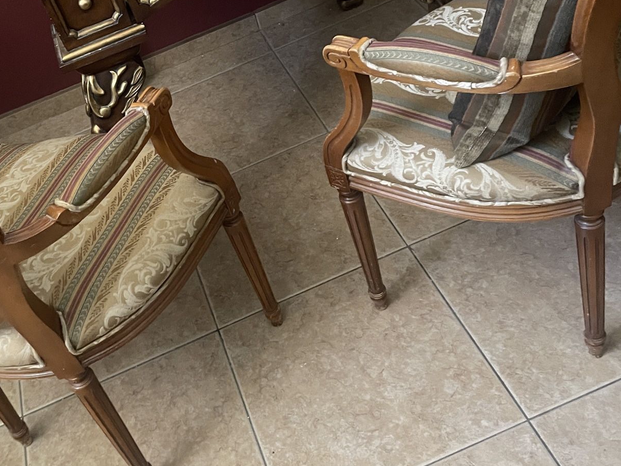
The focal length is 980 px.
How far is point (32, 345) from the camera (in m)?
1.591
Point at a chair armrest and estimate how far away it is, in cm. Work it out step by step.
Position in the image: (436, 79)
Edges: (346, 98), (579, 58)
Apparent size = √((579 - 346)² + (98 - 58)²) = 236 px
Physical size ≈ 37.8 cm
Depth = focal length · physical size / apparent size = 980 · 37.8 / 236 = 157.0 cm
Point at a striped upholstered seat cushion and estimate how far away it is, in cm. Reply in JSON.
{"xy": [97, 257], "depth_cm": 169.8}
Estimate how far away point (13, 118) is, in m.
2.827
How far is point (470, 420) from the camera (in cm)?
178.0
